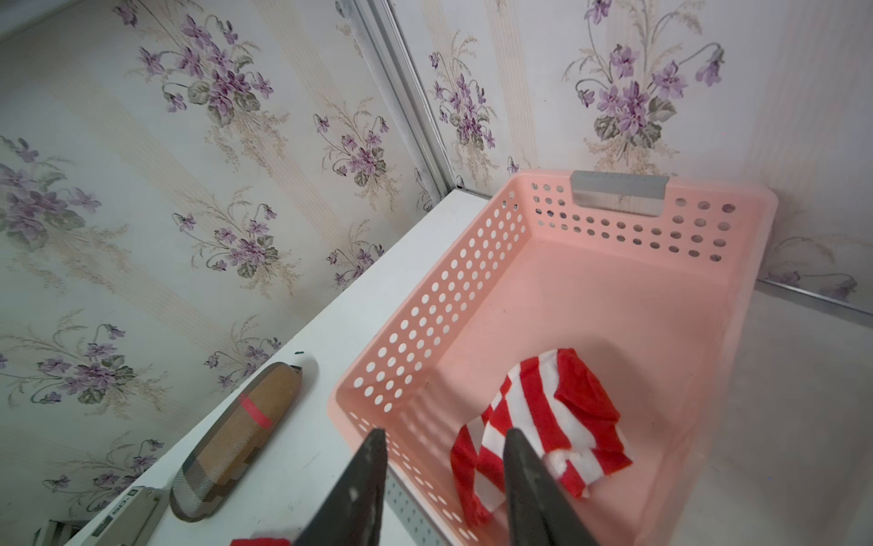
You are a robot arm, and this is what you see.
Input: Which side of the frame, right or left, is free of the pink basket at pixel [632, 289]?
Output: Left.
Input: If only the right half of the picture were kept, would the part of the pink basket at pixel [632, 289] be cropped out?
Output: No.
